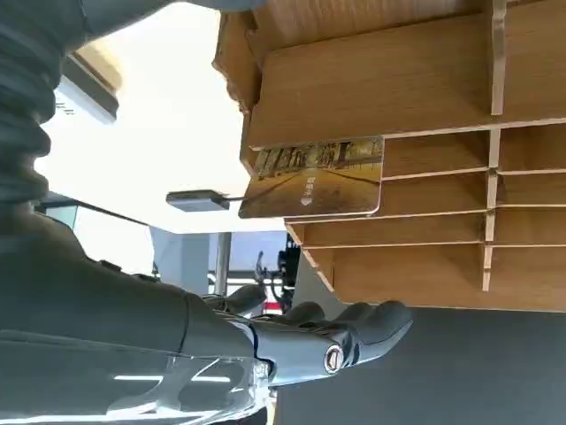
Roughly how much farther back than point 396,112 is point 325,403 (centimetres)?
Approx. 15 cm.
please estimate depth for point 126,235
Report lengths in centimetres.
Approx. 402 cm.
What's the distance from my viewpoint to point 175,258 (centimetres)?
Approx. 158 cm.
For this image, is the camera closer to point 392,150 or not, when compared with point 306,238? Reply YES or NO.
YES.
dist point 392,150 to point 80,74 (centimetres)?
Approx. 20 cm.
